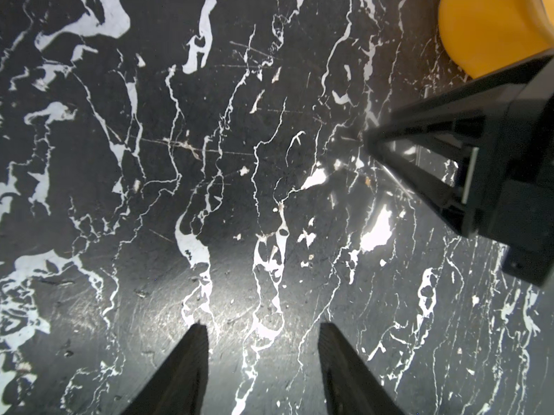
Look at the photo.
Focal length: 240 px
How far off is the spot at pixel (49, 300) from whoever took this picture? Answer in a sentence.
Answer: Its depth is about 4.8 in.
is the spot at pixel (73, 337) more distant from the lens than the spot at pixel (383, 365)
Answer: no
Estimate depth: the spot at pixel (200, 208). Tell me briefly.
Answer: Roughly 5.9 in.
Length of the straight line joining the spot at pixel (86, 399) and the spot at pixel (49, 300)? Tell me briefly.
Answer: About 2.3 in.
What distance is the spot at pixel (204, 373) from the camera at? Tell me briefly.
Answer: Somewhere near 3.7 in.
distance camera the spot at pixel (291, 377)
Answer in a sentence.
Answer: That's 7.1 in.
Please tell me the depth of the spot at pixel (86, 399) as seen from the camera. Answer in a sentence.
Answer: It's roughly 5.2 in from the lens.
